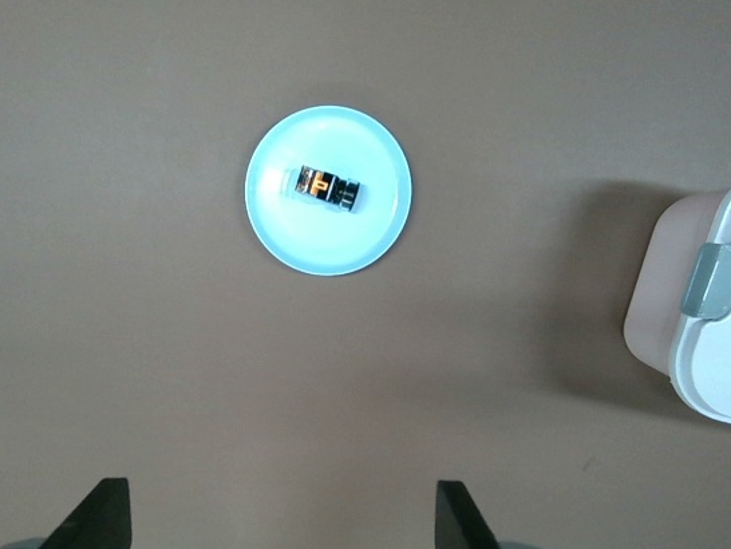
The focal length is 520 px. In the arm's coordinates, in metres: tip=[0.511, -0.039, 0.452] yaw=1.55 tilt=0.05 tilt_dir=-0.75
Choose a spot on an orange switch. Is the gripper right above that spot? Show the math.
Orange switch: at (328, 186)
Spot straight below the gripper: (321, 315)
Error right in the image ≈ 0.012 m
Error up in the image ≈ 0.145 m
Image right, in the arm's axes = (cos(yaw), sin(yaw)) = (cos(1.55), sin(1.55)) = (0.021, 1.000)
Image up, in the arm's axes = (-sin(yaw), cos(yaw)) = (-1.000, 0.021)
Move = error right · image right + error up · image up = 0.012 · (0.021, 1.000) + 0.145 · (-1.000, 0.021) = (-0.145, 0.015) m
Target = tip + move = (0.511, -0.039) + (-0.145, 0.015) = (0.366, -0.024) m
Distance to move = √((-0.145)² + 0.015²) = 0.146 m
Lined up (within 0.02 m)? 0.146 ≥ 0.02, so no
